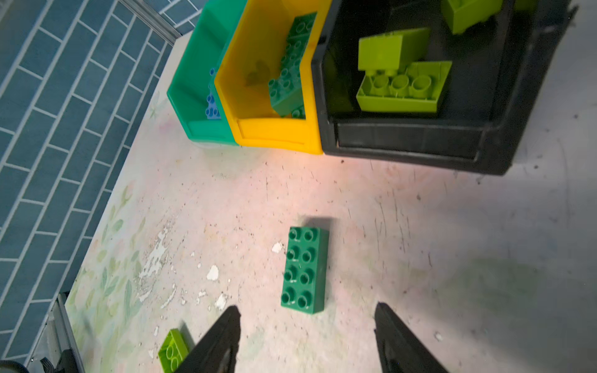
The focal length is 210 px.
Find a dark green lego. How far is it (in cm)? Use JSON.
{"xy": [303, 289], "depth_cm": 17.1}
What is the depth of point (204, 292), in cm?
26.0
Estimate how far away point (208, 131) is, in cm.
28.8
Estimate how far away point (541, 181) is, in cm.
13.0
